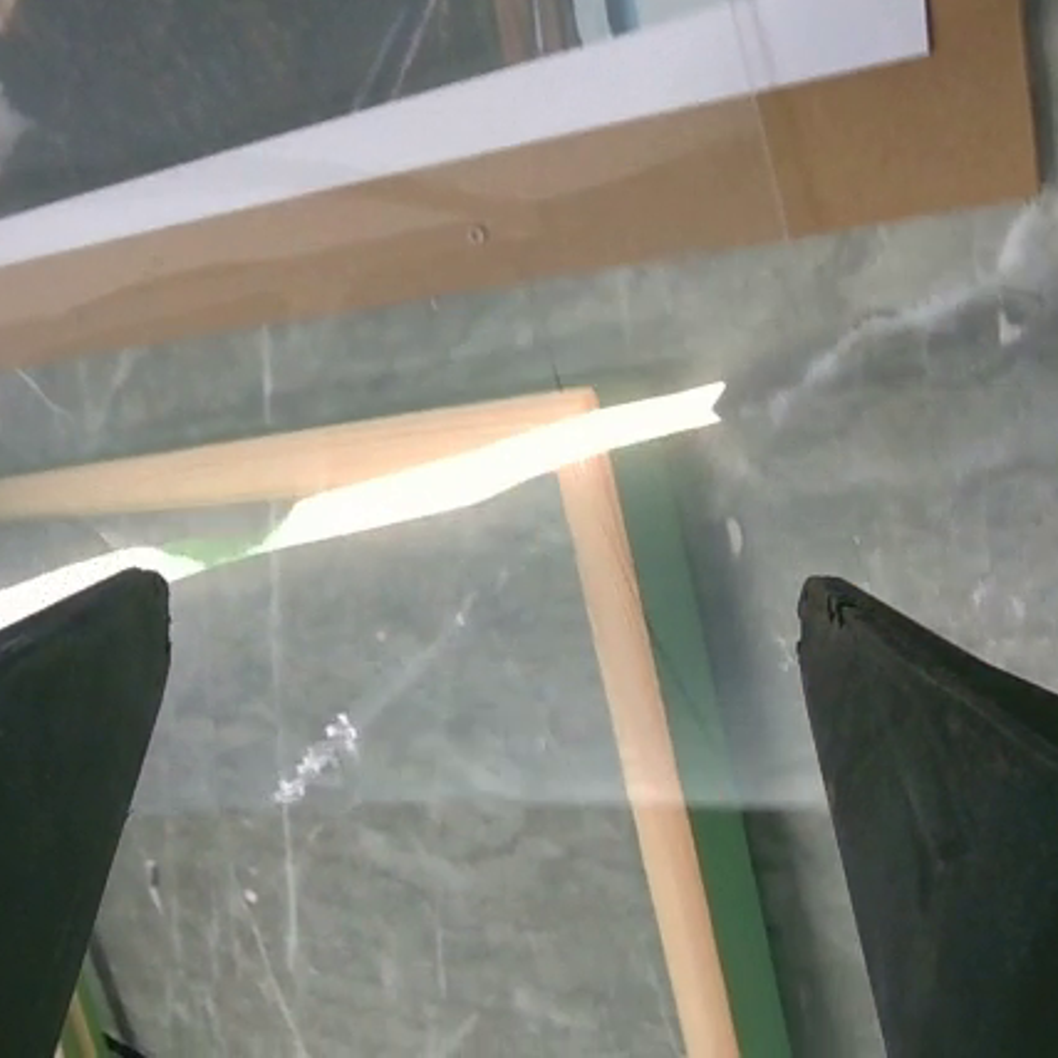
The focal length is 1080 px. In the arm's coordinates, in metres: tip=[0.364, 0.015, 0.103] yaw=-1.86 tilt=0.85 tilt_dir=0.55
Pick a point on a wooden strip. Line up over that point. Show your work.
Wooden strip: at (583, 481)
Where the gripper would land: (790, 433)
Offset right in the image ≈ -0.042 m
Offset up in the image ≈ -0.018 m
Image right, in the arm's axes = (cos(yaw), sin(yaw)) = (cos(-1.86), sin(-1.86)) = (-0.285, -0.958)
Image up, in the arm's axes = (-sin(yaw), cos(yaw)) = (0.958, -0.285)
Move = offset right × image right + offset up × image up = -0.042 × (-0.285, -0.958) + (-0.018) × (0.958, -0.285) = (-0.005, 0.045) m
New position = tip + move = (0.364, 0.015) + (-0.005, 0.045) = (0.359, 0.060) m
Distance to move = √((-0.005)² + 0.045²) = 0.045 m
Lined up already (within 0.02 m)? 0.045 ≥ 0.02, so no
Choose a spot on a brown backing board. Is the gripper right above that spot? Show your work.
Brown backing board: at (890, 142)
Where the gripper would land: (790, 433)
Offset right in the image ≈ 0.016 m
Offset up in the image ≈ 0.057 m
Image right, in the arm's axes = (cos(yaw), sin(yaw)) = (cos(-1.86), sin(-1.86)) = (-0.285, -0.958)
Image up, in the arm's axes = (-sin(yaw), cos(yaw)) = (0.958, -0.285)
Move = offset right × image right + offset up × image up = 0.016 × (-0.285, -0.958) + 0.057 × (0.958, -0.285) = (0.050, -0.032) m
New position = tip + move = (0.364, 0.015) + (0.050, -0.032) = (0.414, -0.017) m
Distance to move = √(0.050² + (-0.032)²) = 0.059 m
Lined up (within 0.02 m)? 0.059 ≥ 0.02, so no
